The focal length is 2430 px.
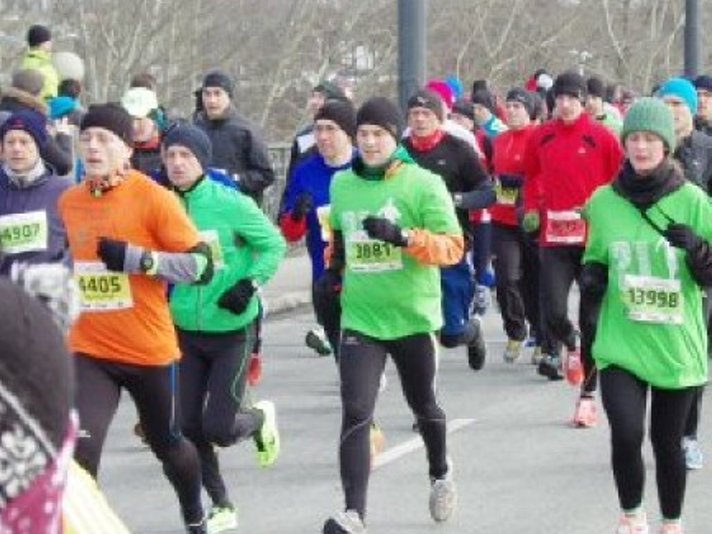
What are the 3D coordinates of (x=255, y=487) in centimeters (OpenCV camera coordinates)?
(-47, 103, 1134)

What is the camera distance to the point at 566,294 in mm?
14382

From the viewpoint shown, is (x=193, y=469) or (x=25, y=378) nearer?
(x=25, y=378)

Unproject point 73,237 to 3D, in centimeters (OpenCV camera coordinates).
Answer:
(-103, -11, 892)

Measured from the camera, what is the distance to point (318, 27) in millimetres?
30524

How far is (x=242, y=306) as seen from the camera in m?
9.59

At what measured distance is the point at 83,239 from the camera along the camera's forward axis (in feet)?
29.1

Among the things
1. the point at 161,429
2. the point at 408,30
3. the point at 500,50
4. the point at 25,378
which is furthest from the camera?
the point at 500,50

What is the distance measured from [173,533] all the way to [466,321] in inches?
178

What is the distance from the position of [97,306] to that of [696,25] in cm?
2461

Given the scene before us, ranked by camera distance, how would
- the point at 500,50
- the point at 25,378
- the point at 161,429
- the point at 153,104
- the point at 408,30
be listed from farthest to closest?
the point at 500,50, the point at 408,30, the point at 153,104, the point at 161,429, the point at 25,378

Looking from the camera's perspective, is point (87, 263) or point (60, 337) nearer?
point (60, 337)

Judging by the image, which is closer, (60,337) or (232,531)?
(60,337)

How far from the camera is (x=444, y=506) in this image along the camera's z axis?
10.2 m

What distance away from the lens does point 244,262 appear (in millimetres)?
9861

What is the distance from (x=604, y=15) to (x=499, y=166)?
3916cm

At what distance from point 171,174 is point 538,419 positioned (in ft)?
13.6

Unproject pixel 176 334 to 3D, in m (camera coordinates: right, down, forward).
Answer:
(-0.71, 0.27, 9.70)

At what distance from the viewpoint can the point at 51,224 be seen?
9.85 m

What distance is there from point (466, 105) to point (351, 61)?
429 inches

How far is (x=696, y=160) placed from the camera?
12.9 metres

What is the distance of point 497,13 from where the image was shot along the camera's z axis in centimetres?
3618

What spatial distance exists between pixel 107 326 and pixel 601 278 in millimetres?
1897
